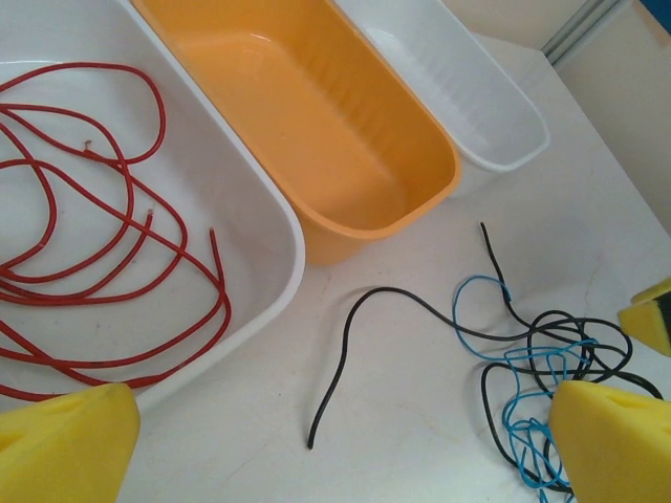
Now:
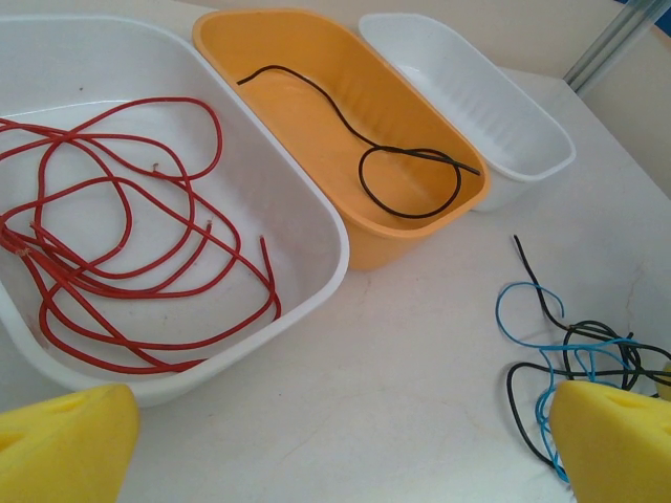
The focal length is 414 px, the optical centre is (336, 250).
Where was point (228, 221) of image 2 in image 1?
[173, 211]
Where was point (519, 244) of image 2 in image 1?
[485, 232]
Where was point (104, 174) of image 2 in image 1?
[21, 156]
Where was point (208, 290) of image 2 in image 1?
[148, 293]
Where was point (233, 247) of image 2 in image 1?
[178, 243]
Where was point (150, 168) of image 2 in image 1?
[81, 146]
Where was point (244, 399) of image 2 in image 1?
[188, 415]
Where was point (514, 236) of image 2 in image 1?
[481, 223]
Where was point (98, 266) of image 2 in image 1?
[13, 268]
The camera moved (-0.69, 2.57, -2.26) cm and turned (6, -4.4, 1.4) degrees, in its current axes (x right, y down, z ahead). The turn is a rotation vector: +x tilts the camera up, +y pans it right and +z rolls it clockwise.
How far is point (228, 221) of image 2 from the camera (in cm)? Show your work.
In image 1: (173, 211)
Lens distortion: small
With the camera's turn undone = (173, 211) rotated by (-6, 4.4, -1.4) degrees = (209, 258)
Disparity in y = 258 - 221 = 37 px
Pixels from centre = 258 - 250 = 8 px
Depth = (focal length * move down - pixels from centre * move ahead) / disparity = (414 * 2.57 - 8 * (-2.26)) / 37 = (1063.98 - (-18.08)) / 37 = 1082.06 / 37 = 29.2 cm
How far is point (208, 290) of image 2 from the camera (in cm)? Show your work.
In image 1: (148, 293)
Lens distortion: small
With the camera's turn undone = (148, 293) rotated by (-6, 4.4, -1.4) degrees = (184, 340)
Disparity in y = 340 - 290 = 50 px
Pixels from centre = 340 - 250 = 90 px
Depth = (focal length * move down - pixels from centre * move ahead) / disparity = (414 * 2.57 - 90 * (-2.26)) / 50 = (1063.98 - (-203.4)) / 50 = 1267.38 / 50 = 25.3 cm
